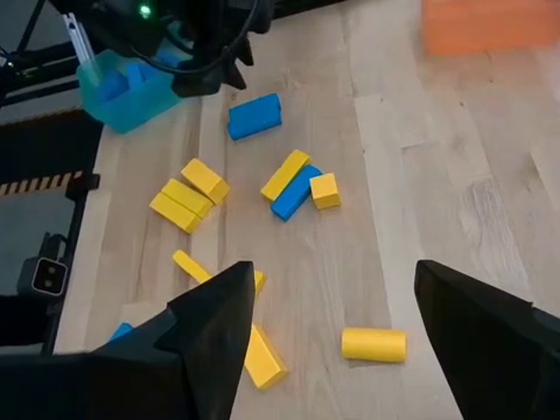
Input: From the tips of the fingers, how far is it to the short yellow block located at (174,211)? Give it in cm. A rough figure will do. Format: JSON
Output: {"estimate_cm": 43}
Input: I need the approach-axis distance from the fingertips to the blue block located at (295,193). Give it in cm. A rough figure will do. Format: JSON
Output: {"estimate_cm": 35}
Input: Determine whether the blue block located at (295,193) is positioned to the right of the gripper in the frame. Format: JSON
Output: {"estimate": false}
